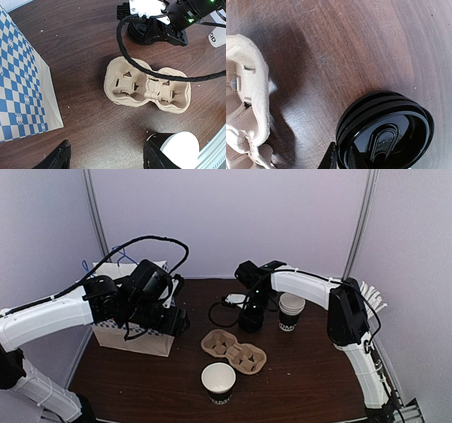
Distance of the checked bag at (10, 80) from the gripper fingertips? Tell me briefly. Roughly 11.3 cm.
